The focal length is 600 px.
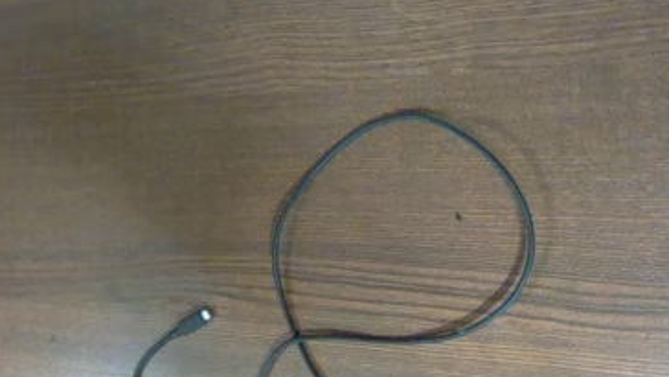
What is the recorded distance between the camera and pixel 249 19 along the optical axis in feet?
1.550

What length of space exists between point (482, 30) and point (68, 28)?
1.195ft

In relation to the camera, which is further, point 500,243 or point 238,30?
point 238,30

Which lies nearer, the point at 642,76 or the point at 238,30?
the point at 642,76

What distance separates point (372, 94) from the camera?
0.432m

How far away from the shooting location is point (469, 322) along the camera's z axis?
396 mm

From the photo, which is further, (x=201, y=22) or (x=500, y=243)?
(x=201, y=22)

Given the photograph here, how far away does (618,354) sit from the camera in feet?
1.187

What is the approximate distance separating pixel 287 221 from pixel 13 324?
296 millimetres

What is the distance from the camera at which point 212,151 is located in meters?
0.478

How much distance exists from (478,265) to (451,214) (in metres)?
0.039

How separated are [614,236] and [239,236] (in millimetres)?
266

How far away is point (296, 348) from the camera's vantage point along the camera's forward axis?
1.448ft

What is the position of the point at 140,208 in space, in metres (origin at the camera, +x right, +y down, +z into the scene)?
(-0.162, 0.017, 0.500)

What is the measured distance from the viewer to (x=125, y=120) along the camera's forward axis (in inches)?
20.12

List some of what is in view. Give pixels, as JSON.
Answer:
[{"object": "lone cable", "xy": [405, 120]}]

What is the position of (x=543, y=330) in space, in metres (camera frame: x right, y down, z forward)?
(0.135, 0.091, 0.379)

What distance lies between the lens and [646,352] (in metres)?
0.356
